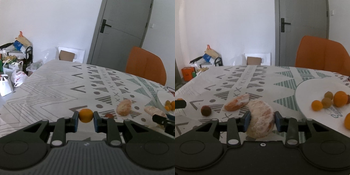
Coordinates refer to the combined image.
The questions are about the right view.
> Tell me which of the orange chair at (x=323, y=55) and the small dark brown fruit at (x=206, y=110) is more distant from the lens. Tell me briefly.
That would be the orange chair.
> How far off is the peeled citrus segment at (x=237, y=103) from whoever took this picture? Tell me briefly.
That's 22.5 centimeters.
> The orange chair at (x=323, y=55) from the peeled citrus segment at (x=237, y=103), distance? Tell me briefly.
Looks like 69.9 centimeters.
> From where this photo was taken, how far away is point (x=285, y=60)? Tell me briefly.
I'd say 161.1 centimeters.
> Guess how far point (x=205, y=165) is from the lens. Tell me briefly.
3.2 centimeters, roughly.
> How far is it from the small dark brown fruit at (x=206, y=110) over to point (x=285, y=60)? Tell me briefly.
roughly 158.6 centimeters
